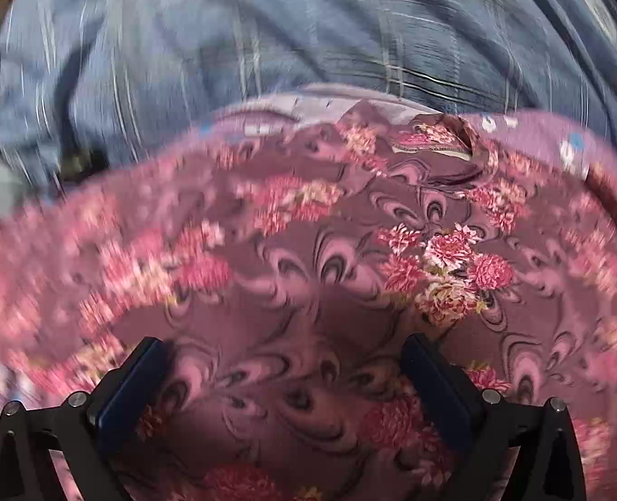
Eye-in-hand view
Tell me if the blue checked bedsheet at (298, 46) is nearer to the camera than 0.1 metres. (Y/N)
N.
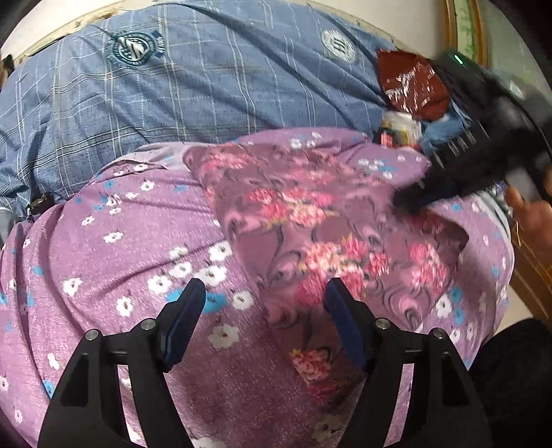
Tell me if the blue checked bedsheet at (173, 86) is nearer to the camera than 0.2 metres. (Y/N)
N.
